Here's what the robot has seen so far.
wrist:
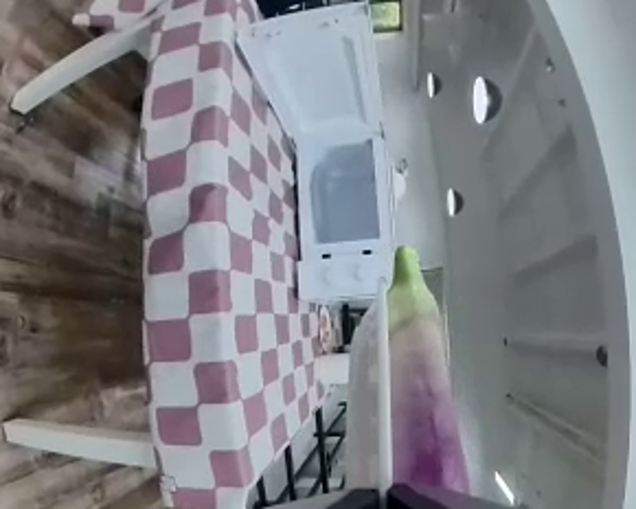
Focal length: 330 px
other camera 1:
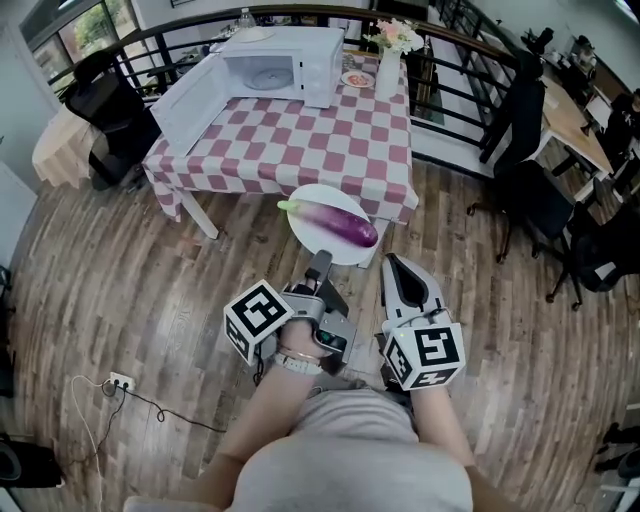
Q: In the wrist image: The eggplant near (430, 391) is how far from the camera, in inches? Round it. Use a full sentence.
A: The estimated depth of the eggplant near (430, 391) from the camera is 5 inches.
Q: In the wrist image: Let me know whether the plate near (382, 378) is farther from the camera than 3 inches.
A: Yes.
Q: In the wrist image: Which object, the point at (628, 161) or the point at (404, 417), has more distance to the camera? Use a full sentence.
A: Checking the point at (628, 161) against the point at (404, 417), the farther from the camera turns out to be the point at (628, 161).
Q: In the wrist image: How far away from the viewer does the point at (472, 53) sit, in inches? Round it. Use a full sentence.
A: The z-distance from the camera to the point at (472, 53) is 204 inches.
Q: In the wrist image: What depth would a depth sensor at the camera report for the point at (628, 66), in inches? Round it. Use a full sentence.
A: Measured from the camera, the point at (628, 66) is 58 inches away.
